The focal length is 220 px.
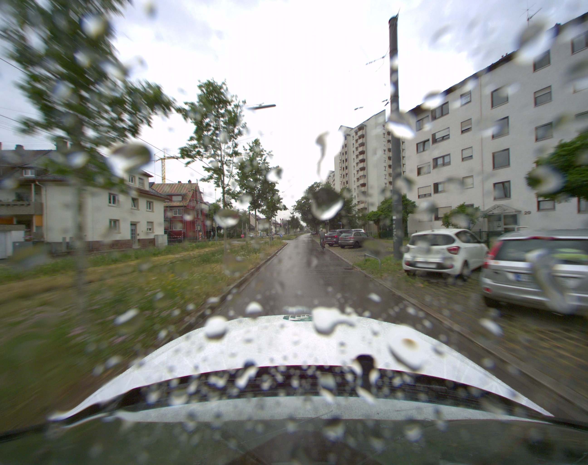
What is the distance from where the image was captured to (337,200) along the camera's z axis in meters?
59.1

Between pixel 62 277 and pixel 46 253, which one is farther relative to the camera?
pixel 46 253

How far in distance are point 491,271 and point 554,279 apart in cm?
74

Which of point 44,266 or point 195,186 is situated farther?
point 195,186

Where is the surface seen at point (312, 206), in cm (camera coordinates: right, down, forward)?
(403, -687, 6090)

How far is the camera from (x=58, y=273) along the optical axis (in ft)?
31.1

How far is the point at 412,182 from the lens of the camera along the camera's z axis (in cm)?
2780

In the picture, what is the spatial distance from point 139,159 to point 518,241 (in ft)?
20.2

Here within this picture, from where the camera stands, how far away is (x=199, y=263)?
854 cm

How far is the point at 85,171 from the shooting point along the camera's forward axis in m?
2.95

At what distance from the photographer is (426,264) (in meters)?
6.55

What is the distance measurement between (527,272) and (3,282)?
14930 millimetres

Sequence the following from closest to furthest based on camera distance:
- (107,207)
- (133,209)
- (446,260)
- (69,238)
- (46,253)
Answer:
1. (446,260)
2. (46,253)
3. (69,238)
4. (107,207)
5. (133,209)

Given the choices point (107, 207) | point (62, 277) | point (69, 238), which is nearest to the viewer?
point (62, 277)

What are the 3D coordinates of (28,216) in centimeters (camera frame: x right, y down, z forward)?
(-2672, -140, 2181)

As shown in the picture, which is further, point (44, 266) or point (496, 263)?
point (44, 266)

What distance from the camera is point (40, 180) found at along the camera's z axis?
20054 mm

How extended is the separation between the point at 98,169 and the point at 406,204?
88.8ft

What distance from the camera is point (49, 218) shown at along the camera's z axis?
818 inches

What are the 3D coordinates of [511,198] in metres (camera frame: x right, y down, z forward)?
(18.26, -2.79, 18.79)

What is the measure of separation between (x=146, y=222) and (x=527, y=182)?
35455mm

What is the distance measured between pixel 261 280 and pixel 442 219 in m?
24.0

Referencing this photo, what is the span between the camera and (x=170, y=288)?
4642 millimetres
